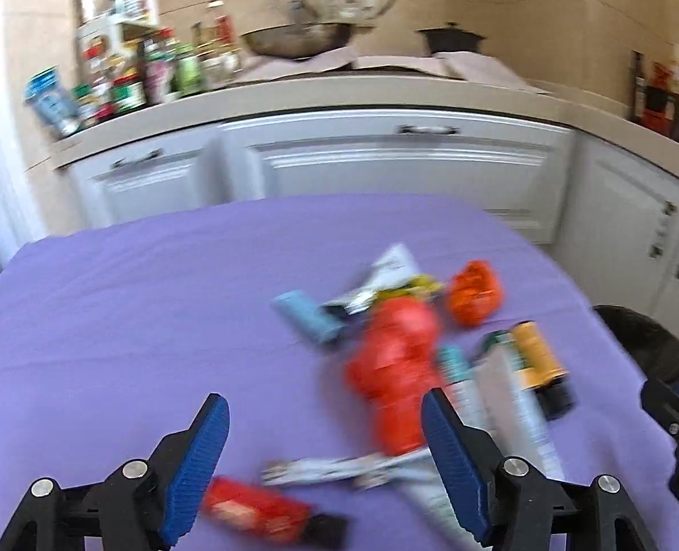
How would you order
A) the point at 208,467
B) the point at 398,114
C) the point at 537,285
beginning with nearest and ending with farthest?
the point at 208,467, the point at 537,285, the point at 398,114

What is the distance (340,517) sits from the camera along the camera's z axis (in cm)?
12.7

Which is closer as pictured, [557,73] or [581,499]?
[581,499]

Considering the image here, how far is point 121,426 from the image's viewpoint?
0.595 ft

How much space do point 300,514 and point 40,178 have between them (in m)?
0.814

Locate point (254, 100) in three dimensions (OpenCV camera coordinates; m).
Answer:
(-0.157, -0.339, 0.592)

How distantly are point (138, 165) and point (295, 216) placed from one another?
0.451m

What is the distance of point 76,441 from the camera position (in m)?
0.166

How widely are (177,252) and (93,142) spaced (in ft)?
1.553

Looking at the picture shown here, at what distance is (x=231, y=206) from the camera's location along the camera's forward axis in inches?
18.55

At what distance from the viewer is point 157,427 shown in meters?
0.184

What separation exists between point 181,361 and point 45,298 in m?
0.258

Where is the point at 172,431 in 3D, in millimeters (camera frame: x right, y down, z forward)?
(-104, 95, 182)

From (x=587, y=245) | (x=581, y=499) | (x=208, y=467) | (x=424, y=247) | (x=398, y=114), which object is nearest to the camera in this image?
(x=581, y=499)

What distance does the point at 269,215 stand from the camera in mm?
443

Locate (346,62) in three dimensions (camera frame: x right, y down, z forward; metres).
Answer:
(0.020, -0.450, 0.630)

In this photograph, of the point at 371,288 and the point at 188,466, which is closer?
the point at 188,466

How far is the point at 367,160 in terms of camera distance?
0.650 meters

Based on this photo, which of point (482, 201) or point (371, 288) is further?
point (482, 201)

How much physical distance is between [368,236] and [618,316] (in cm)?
37.0

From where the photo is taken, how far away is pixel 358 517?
0.139 m

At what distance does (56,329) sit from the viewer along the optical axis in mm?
265

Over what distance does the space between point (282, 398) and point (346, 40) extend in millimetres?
893
